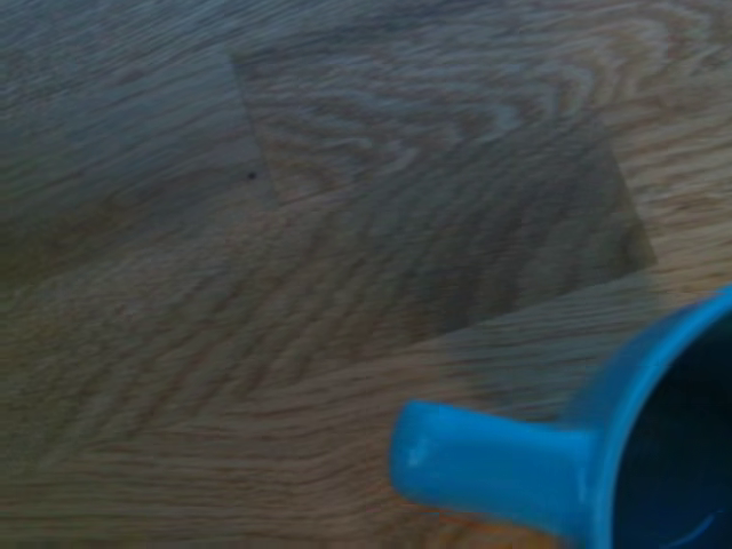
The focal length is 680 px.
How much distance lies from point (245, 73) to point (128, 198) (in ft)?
0.166

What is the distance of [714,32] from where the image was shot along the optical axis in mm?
212

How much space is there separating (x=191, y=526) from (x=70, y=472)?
3.7 cm

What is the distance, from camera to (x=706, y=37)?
212 mm

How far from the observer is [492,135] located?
0.206 metres

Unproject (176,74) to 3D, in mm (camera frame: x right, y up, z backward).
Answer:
(-59, 61, -206)

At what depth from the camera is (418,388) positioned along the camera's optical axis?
195 mm

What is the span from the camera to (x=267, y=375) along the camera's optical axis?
0.195 m

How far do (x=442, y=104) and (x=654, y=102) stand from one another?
6.4 cm

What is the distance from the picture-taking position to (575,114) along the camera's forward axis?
0.207 m

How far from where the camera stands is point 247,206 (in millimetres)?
201

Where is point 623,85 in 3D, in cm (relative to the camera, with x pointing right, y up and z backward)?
(7.5, 5.8, -20.9)

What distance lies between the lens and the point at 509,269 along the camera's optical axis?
200mm

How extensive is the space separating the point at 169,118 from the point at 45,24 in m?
0.048

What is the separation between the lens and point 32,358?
194mm

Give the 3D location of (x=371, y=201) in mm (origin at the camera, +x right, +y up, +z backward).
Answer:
(-1, 23, -202)

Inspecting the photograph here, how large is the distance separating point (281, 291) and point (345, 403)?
1.46 inches

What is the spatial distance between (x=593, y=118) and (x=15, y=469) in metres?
0.193
